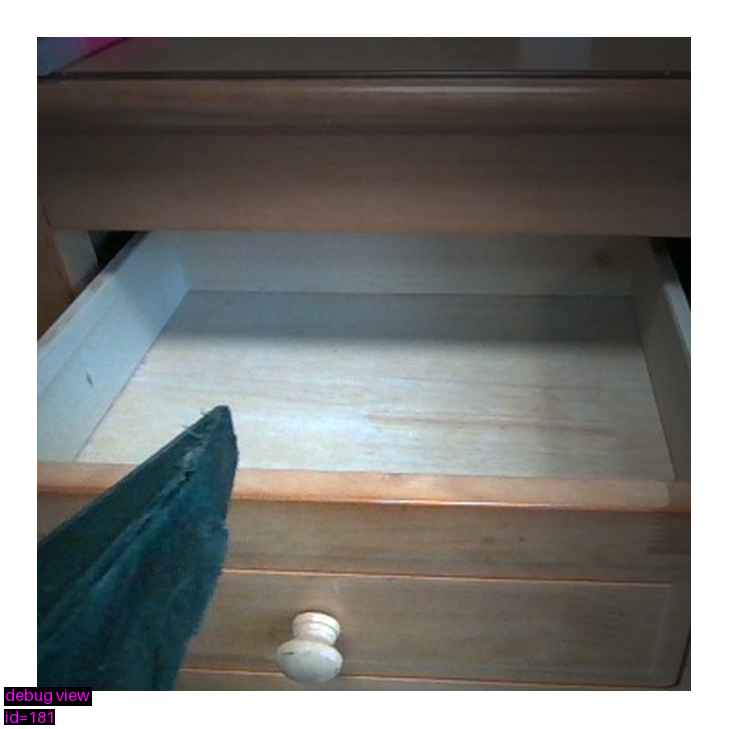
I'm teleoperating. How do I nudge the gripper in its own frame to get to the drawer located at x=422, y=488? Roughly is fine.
2 centimetres to the left / 12 centimetres down / 10 centimetres forward
